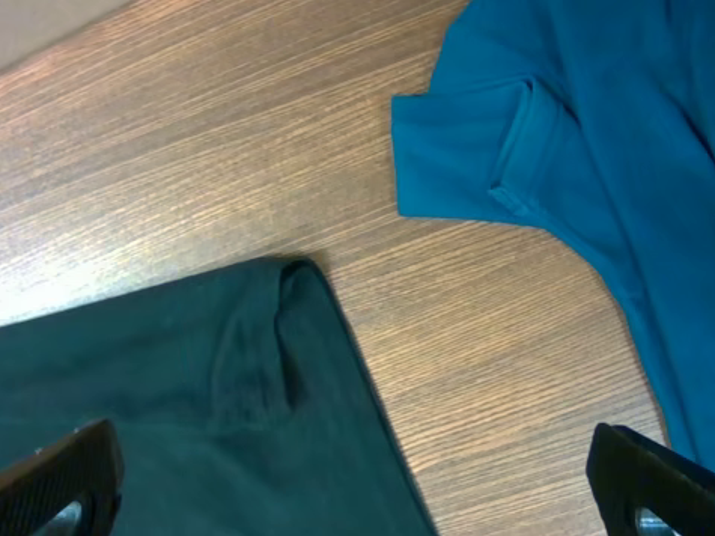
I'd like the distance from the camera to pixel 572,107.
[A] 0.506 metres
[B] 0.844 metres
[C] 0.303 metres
[C] 0.303 metres
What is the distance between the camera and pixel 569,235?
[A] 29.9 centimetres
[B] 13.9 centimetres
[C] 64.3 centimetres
[A] 29.9 centimetres
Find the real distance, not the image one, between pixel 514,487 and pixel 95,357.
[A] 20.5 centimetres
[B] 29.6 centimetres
[B] 29.6 centimetres
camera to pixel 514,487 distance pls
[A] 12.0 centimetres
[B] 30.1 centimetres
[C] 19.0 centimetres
[B] 30.1 centimetres
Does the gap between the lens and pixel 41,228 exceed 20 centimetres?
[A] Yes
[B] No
[A] Yes
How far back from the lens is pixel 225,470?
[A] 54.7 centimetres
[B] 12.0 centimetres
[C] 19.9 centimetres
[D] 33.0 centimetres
[D] 33.0 centimetres
